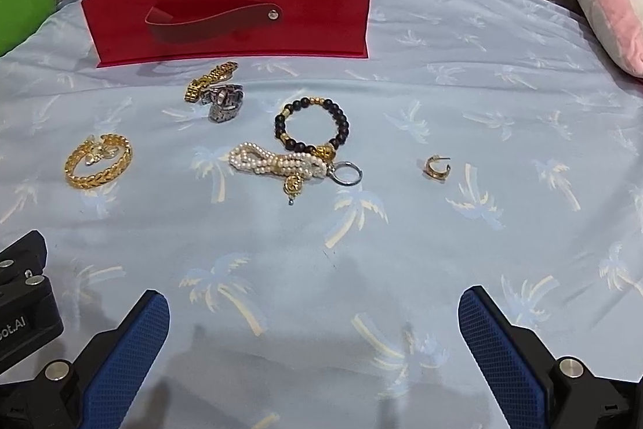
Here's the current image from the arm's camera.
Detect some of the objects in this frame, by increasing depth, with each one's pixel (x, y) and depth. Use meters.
- black bead bracelet: [327, 152], 0.250 m
- gold chain bracelet: [91, 150], 0.261 m
- silver metal jewelry: [225, 101], 0.288 m
- gold chain bracelet: [222, 72], 0.326 m

